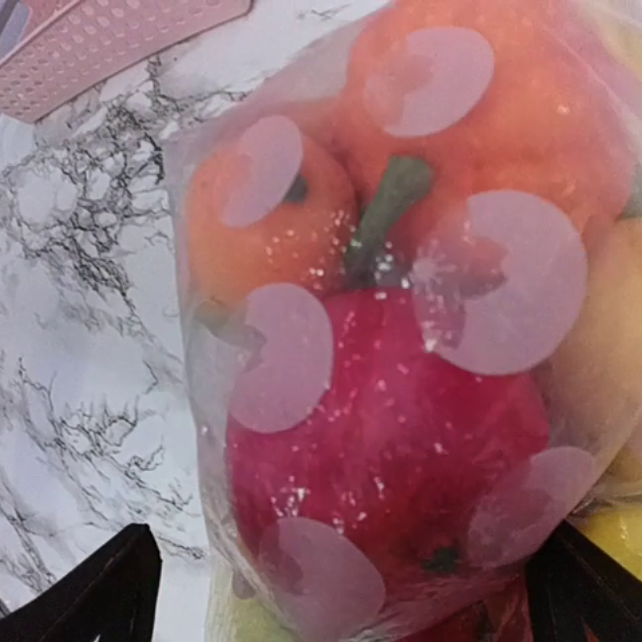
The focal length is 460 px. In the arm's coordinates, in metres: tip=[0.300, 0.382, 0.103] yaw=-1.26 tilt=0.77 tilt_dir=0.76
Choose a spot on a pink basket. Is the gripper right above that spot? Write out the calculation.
Pink basket: pixel (74, 43)
Spot straight below the gripper: (425, 489)
Error right in the picture ≈ -0.221 m
Error up in the picture ≈ 0.283 m
Picture right, in the arm's axes = (cos(yaw), sin(yaw)) = (cos(-1.26), sin(-1.26)) = (0.306, -0.952)
Picture up, in the arm's axes = (-sin(yaw), cos(yaw)) = (0.952, 0.306)
Move = error right × picture right + error up × picture up = -0.221 × (0.306, -0.952) + 0.283 × (0.952, 0.306) = (0.202, 0.297) m
Goal = tip + move = (0.300, 0.382) + (0.202, 0.297) = (0.502, 0.679) m
Length of the move = √(0.202² + 0.297²) = 0.359 m
Lined up (within 0.02 m)? 0.359 ≥ 0.02, so no
